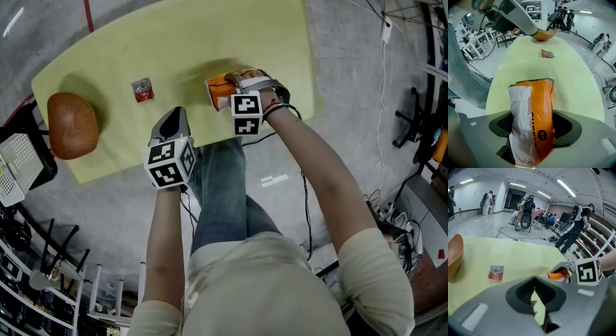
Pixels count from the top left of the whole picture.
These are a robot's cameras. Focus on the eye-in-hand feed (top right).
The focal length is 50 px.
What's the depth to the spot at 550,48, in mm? 261 mm
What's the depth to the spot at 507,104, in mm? 132 mm
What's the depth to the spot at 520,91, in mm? 85 mm
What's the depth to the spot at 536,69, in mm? 183 mm
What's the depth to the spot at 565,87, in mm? 144 mm
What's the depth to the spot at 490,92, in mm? 151 mm
